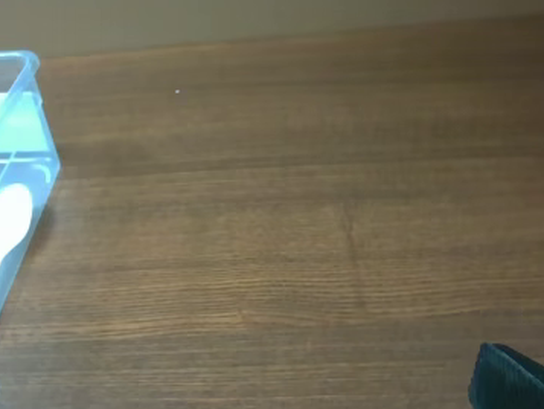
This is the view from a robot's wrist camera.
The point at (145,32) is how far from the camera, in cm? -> About 55.2 centimeters from the camera.
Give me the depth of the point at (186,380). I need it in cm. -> Depth: 27.4 centimeters.
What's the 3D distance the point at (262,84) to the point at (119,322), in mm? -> They're about 290 millimeters apart.
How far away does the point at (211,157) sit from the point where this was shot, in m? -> Its depth is about 0.416 meters.
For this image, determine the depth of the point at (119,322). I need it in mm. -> Approximately 301 millimeters.
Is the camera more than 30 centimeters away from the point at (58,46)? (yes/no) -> yes
